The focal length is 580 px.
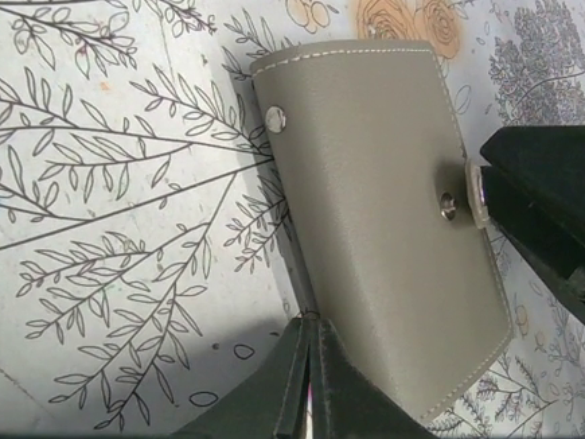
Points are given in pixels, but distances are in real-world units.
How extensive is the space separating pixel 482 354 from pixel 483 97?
125mm

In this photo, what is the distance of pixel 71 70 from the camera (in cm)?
12.1

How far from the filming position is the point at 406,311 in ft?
0.51

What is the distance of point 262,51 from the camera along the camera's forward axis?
0.16 meters

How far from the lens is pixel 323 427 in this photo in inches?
3.07

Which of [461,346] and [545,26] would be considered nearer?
[461,346]

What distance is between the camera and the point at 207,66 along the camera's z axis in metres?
0.15

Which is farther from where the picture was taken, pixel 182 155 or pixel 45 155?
pixel 182 155

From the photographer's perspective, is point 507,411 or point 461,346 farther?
point 507,411

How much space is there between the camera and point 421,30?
0.23 metres

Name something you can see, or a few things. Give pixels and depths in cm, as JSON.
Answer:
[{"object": "flat grey-taupe stitched card holder", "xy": [378, 224], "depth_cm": 15.2}]

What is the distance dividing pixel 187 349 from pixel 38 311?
33 mm

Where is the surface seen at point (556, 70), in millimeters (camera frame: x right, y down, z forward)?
(151, -85, 328)

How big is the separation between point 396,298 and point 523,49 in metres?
0.20

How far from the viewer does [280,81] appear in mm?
144

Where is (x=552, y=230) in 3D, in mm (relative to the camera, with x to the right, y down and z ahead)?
(98, 4, 213)

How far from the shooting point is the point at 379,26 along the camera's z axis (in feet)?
0.67

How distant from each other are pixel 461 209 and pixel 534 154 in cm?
3.0
